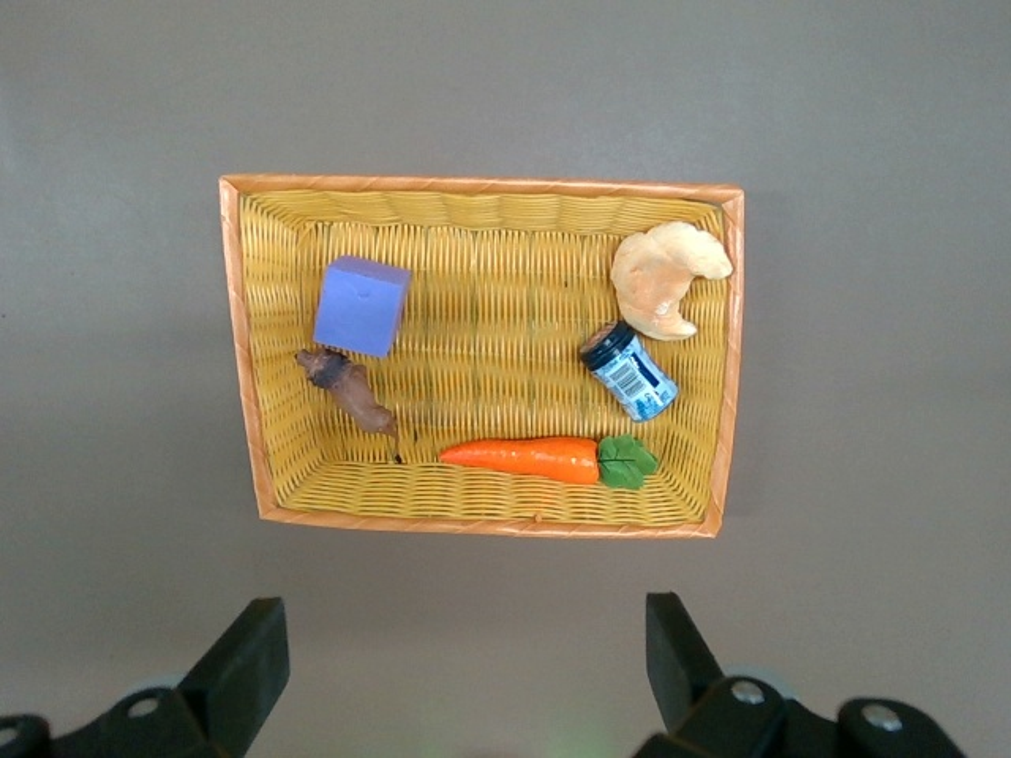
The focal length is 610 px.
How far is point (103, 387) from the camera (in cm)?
56.1
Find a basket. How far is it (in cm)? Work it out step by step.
Position in the image: (507, 256)
Endpoints: (235, 351), (738, 362)
Apparent size = sqrt((738 - 235)^2 + (362 - 351)^2) = 503 px
Actual size ≈ 39.4 cm
Distance = focal length * actual size / apparent size = 610 * 39.4 / 503 = 47.8 cm
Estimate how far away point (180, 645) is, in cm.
61.9
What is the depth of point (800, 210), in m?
0.506
